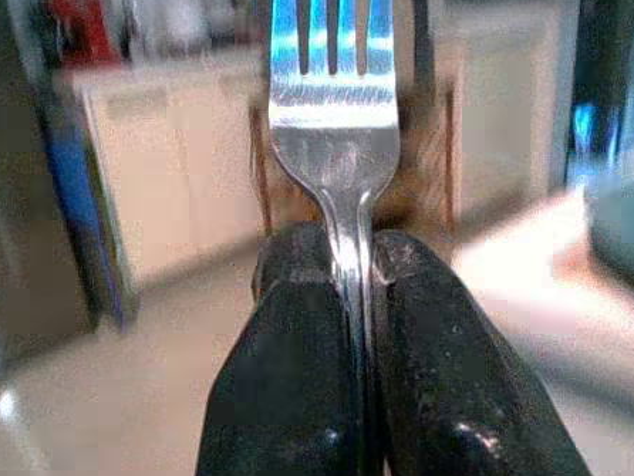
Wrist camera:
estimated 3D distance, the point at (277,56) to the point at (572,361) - 20.6 centimeters
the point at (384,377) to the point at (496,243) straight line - 27.1 centimeters
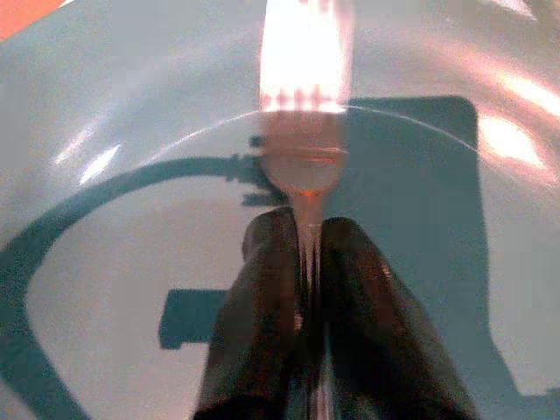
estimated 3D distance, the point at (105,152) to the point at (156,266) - 3.9 centimeters
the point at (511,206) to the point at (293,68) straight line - 7.4 centimeters
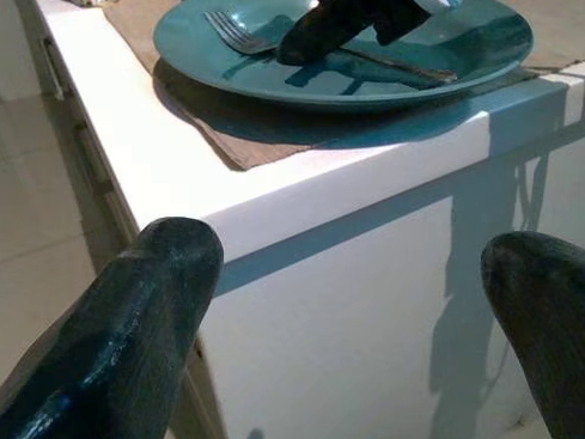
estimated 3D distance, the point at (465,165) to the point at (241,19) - 19.0 centimeters
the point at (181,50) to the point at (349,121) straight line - 10.9 centimeters
